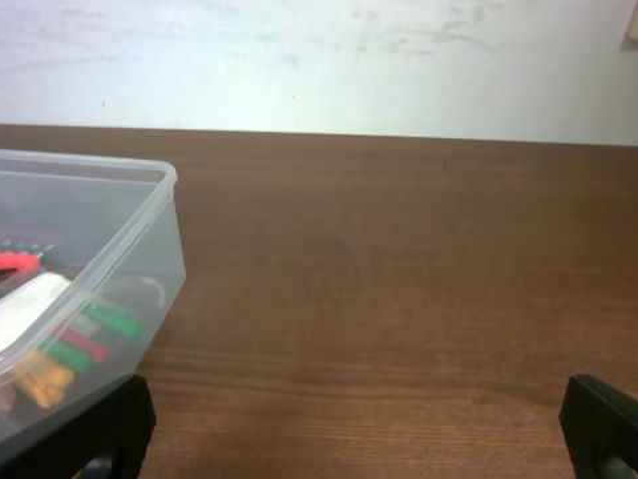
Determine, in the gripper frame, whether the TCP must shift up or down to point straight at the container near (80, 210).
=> Down
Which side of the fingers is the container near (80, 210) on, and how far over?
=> Left 8.4 inches
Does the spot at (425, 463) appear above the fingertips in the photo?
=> No
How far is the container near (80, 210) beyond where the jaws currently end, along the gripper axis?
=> About 9.4 inches
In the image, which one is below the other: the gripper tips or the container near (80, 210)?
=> The gripper tips
